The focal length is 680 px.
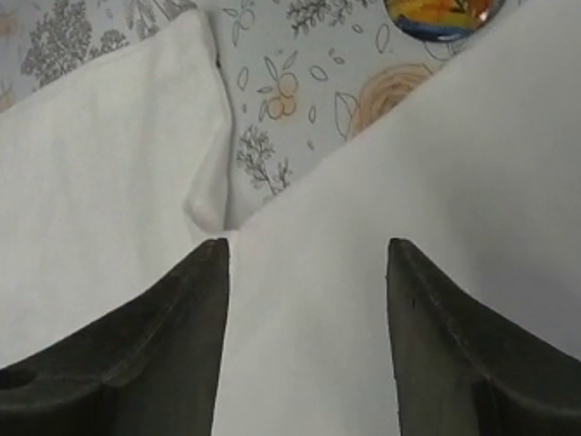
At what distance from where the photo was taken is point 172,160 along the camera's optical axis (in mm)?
274

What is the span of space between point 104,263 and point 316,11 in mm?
143

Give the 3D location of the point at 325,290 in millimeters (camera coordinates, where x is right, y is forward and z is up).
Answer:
(12, 230, -24)

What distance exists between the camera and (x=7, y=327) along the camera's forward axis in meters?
0.338

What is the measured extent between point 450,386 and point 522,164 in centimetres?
12.9

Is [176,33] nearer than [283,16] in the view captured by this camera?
No

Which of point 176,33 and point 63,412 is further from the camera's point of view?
point 176,33

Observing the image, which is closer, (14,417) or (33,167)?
(14,417)

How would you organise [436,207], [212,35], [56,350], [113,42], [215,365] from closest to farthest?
[56,350], [215,365], [436,207], [212,35], [113,42]

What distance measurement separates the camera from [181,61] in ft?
0.894

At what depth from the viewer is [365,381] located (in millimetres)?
219

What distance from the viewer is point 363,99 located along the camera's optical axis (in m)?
0.230

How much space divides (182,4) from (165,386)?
23.5 cm

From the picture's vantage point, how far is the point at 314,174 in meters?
0.236

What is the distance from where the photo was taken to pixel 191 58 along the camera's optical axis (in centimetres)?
27.0

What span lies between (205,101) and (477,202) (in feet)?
0.386

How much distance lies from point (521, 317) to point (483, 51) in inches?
3.12

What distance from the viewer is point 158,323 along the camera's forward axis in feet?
0.318

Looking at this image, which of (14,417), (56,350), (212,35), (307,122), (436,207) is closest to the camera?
(14,417)

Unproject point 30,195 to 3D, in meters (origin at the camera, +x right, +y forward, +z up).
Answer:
(-0.130, 0.345, 0.012)

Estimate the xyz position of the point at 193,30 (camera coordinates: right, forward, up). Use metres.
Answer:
(-0.039, 0.270, 0.075)

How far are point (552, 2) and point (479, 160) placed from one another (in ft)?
0.164

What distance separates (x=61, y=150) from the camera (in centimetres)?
33.0
